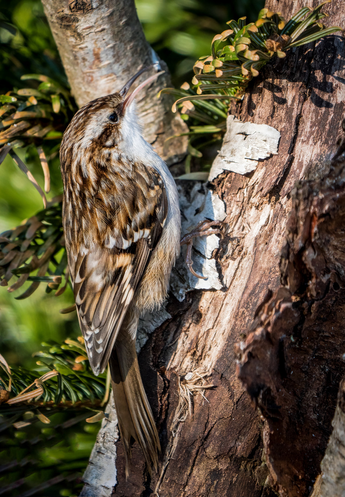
Query: what is distance of the point at x=175, y=369 to the camera
No need to be exact.
Result: Roughly 14 cm.
Query: dist the treecreeper at x=119, y=244 to the point at x=175, y=124? No need to be exact.
Result: Roughly 5 cm.
Query: State how much farther from the camera the point at x=175, y=124 is than the point at x=128, y=379. No need to be exact.
Result: Roughly 4 cm.
Query: please estimate depth for the treecreeper at x=119, y=244
No need to be exact.
Result: Roughly 16 cm.
Query: What's the distance to the point at x=126, y=422 from the camera position? No need to be exact.
Result: Roughly 14 cm.
Query: How far is the point at x=175, y=369 to the point at x=126, y=422? No need to be exact.
Result: Roughly 2 cm.
